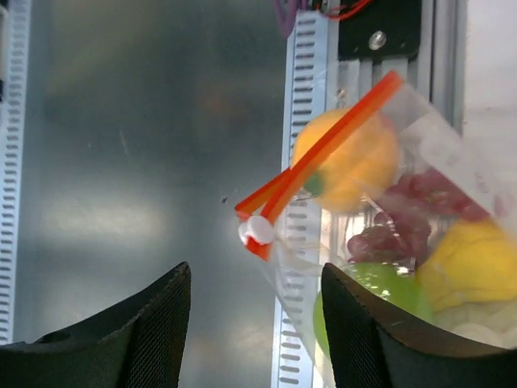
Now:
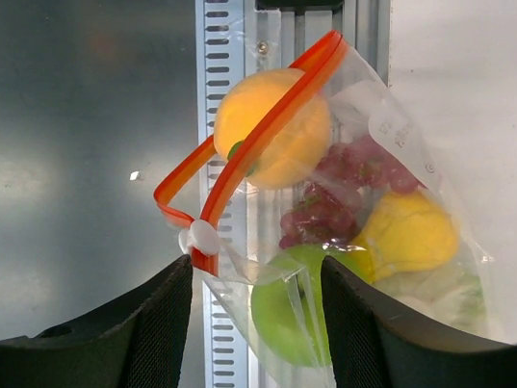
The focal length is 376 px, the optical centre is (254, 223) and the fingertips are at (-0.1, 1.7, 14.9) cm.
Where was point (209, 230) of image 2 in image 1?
[264, 223]
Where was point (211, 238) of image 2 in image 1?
[265, 229]
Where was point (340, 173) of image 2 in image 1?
[408, 200]
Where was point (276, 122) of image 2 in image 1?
[332, 142]
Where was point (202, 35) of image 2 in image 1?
[290, 84]
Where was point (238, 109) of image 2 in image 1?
[308, 137]
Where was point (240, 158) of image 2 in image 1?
[299, 170]
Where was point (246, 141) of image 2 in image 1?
[305, 157]
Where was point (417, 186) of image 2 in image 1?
[484, 213]
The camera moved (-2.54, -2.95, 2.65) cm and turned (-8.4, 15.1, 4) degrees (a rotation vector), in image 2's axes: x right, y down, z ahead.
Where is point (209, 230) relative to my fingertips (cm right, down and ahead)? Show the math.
In image 1: (264, 223)
Lens distortion: small
Without the rotation = (264, 223) rotated by (8.4, -15.1, -4) degrees = (161, 169)
Parallax in y = 169 − 230 = -61 px
Pixels from centre = 169 − 223 = -54 px
Depth = (focal length × move down − pixels from centre × move ahead) / parallax = (376 × (-2.95) − (-54) × 2.65) / (-61) = (-1109.2 − (-143.1)) / (-61) = -966.1 / (-61) = 15.8 cm
Right of the camera = (x − centre x) × depth / focal length = (209 − 254) × 15.8 / 376 = -1.9 cm
Down from the camera = (y − centre y) × depth / focal length = (230 − 223) × 15.8 / 376 = 0.3 cm
From the fingertips = (right, down, depth) − fingertips = (-1.9, 0.3, 15.8) − (-0.1, 1.7, 14.9) = (-1.8, -1.4, 0.9) cm
Between the fingers? no
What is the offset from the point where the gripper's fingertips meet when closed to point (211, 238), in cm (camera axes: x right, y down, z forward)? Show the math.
In image 1: (265, 229)
Lens distortion: small
Without the rotation = (265, 229) rotated by (8.4, -15.1, -4) degrees = (162, 175)
Parallax in y = 175 − 238 = -63 px
Pixels from centre = 175 − 223 = -48 px
Depth = (focal length × move down − pixels from centre × move ahead) / parallax = (376 × (-2.95) − (-48) × 2.65) / (-63) = (-1109.2 − (-127.2)) / (-63) = -982 / (-63) = 15.6 cm
Right of the camera = (x − centre x) × depth / focal length = (211 − 254) × 15.6 / 376 = -1.8 cm
Down from the camera = (y − centre y) × depth / focal length = (238 − 223) × 15.6 / 376 = 0.6 cm
From the fingertips = (right, down, depth) − fingertips = (-1.8, 0.6, 15.6) − (-0.1, 1.7, 14.9) = (-1.7, -1.1, 0.7) cm
Between the fingers? maybe
